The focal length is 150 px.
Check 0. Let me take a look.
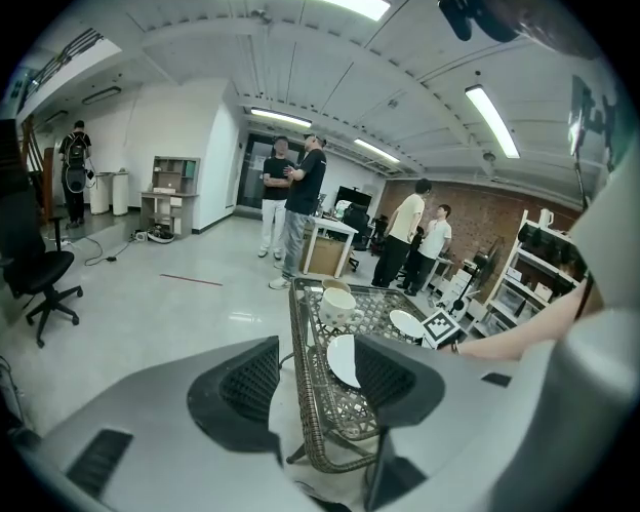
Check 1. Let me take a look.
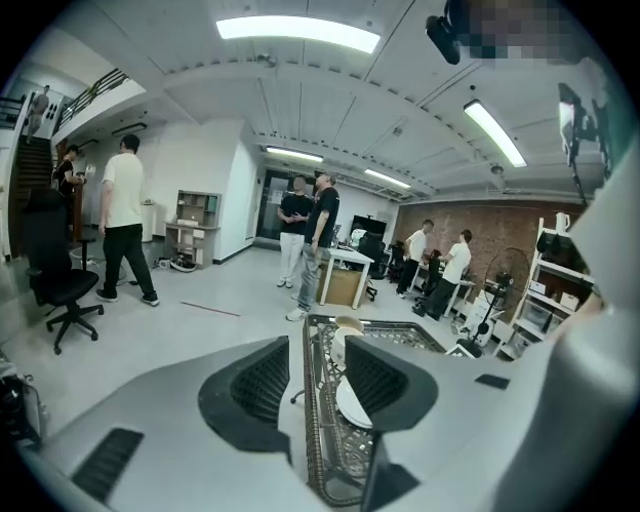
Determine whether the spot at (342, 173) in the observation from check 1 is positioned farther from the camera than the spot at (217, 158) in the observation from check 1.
Yep

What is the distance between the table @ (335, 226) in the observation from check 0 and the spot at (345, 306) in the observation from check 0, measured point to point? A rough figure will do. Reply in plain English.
The distance from the table @ (335, 226) in the observation from check 0 to the spot at (345, 306) in the observation from check 0 is 5 feet.

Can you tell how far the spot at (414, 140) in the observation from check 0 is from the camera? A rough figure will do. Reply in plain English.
Relative to the camera, the spot at (414, 140) in the observation from check 0 sits at a depth of 8 feet.

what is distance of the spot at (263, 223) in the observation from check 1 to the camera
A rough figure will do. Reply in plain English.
The z-distance from the camera to the spot at (263, 223) in the observation from check 1 is 17 feet.

